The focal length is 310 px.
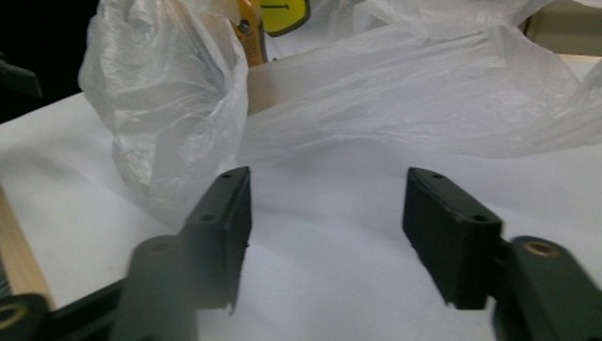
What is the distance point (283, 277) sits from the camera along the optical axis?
7.82 inches

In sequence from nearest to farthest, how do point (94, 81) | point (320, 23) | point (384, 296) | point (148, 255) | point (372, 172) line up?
1. point (148, 255)
2. point (384, 296)
3. point (94, 81)
4. point (372, 172)
5. point (320, 23)

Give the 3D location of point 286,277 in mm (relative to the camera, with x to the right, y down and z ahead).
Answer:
(-9, 69, 198)

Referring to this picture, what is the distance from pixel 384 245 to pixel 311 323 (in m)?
0.069

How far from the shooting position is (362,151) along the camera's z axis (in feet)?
0.932

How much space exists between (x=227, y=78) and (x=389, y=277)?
0.510 feet

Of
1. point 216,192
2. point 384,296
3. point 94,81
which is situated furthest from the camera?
point 94,81

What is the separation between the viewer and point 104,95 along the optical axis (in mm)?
193

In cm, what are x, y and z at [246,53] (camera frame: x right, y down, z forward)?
(-4.7, -10.1, 26.7)

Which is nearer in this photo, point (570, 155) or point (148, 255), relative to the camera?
point (148, 255)

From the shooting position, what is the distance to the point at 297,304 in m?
0.183

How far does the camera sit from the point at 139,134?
0.179m

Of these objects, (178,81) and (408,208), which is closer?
(408,208)

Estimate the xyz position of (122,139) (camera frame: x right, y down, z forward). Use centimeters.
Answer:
(-10.3, -1.7, 17.7)

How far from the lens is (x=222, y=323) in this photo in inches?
7.14

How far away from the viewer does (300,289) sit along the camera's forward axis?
19.0 cm

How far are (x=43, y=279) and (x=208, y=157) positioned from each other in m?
0.182

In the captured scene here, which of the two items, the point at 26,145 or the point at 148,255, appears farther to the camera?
the point at 26,145

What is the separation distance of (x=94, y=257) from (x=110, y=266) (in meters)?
0.021

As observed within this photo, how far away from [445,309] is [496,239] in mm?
119

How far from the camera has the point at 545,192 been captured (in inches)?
8.39

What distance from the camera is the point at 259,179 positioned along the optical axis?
0.280m

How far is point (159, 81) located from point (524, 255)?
0.198 meters
